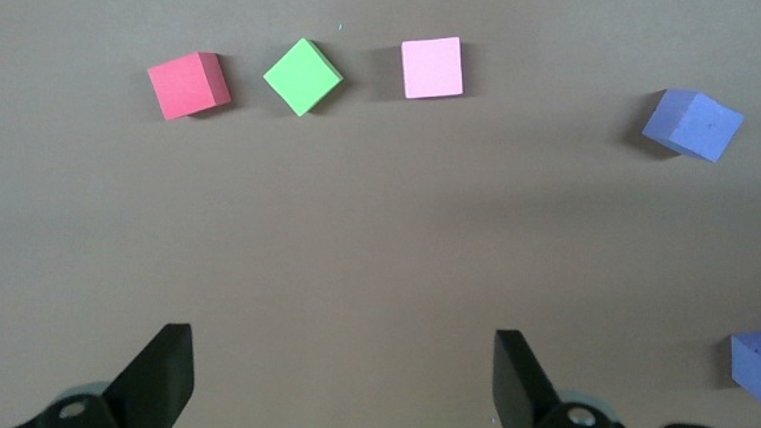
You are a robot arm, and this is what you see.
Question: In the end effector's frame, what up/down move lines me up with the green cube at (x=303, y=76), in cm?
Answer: 11.9 cm up.

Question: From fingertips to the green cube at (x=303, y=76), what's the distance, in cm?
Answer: 42.7 cm.

